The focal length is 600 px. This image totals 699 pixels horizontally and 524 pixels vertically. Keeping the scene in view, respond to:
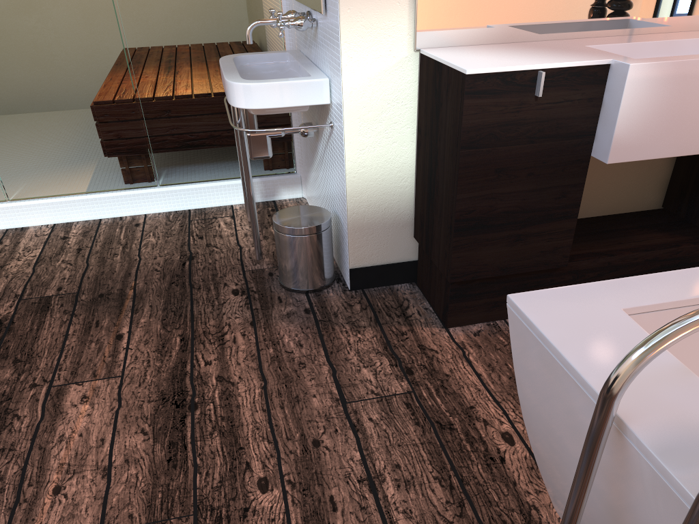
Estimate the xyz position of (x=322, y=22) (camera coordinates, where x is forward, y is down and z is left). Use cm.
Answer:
(202, -88, 9)

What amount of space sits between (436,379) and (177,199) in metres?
1.76

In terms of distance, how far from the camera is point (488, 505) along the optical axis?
1.44 meters

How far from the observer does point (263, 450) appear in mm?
1607

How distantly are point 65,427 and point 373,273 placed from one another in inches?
45.1

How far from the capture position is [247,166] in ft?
7.31

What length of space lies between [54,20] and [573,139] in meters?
2.13

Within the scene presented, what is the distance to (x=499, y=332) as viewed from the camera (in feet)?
6.68

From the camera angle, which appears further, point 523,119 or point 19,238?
point 19,238

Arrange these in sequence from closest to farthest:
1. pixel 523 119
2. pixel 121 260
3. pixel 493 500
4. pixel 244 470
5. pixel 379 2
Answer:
1. pixel 493 500
2. pixel 244 470
3. pixel 523 119
4. pixel 379 2
5. pixel 121 260

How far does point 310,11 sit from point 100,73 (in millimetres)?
1060

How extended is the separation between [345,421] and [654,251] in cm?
123

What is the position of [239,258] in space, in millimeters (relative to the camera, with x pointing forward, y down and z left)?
(2561, -118, 464)

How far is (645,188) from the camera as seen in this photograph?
235cm

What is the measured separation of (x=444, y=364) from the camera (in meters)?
1.90

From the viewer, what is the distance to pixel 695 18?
2008 mm

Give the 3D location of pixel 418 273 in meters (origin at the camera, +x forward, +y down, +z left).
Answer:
(2.29, -0.05, -0.26)

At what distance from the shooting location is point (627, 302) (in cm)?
93

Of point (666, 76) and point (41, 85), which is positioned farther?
point (41, 85)

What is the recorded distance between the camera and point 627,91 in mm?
1600

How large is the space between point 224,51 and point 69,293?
1263 millimetres

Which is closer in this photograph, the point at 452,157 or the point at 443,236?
the point at 452,157

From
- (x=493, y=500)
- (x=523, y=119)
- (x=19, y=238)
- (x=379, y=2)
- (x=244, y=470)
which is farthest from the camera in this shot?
(x=19, y=238)
